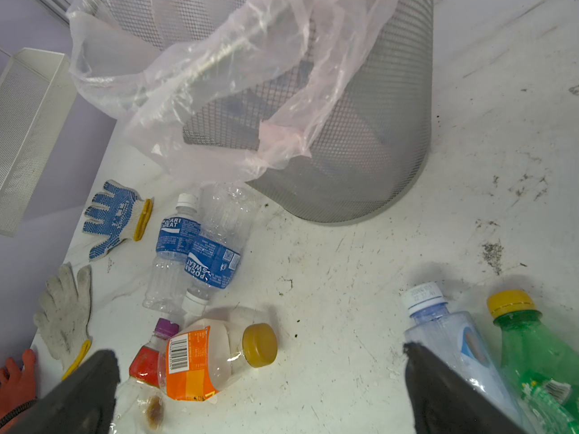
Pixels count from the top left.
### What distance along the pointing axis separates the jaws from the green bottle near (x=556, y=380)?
6.3 cm

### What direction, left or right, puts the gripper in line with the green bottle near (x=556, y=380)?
Right

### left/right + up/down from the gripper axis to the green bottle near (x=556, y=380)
20.2 cm right, 11.0 cm down

